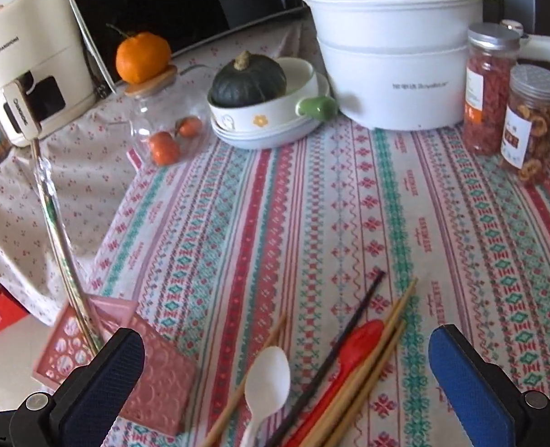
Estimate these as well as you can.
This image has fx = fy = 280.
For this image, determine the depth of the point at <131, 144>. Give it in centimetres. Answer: It's roughly 62.7 centimetres from the lens.
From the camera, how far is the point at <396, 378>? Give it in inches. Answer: It's roughly 8.5 inches from the lens.
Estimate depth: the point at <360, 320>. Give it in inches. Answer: Maybe 10.1 inches.
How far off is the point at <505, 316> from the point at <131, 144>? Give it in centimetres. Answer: 67.5 centimetres
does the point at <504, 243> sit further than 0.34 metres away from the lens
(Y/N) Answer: N
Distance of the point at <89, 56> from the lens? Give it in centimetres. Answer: About 54.6 centimetres.
